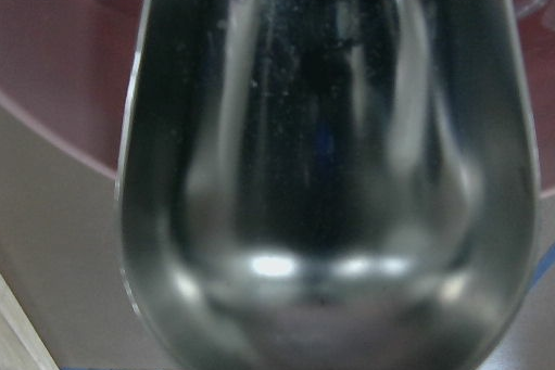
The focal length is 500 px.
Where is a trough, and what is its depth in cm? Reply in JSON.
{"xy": [325, 195], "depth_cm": 11.9}
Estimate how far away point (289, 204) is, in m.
0.12
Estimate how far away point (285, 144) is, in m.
0.12
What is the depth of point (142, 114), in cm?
11.7
